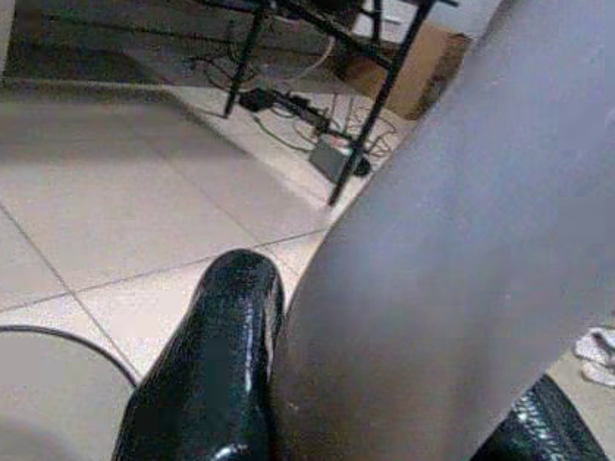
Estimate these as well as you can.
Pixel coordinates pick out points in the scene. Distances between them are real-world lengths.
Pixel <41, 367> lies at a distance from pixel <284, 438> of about 653 millimetres.
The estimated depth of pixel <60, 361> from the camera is 629 millimetres.
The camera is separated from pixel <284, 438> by 61 millimetres.
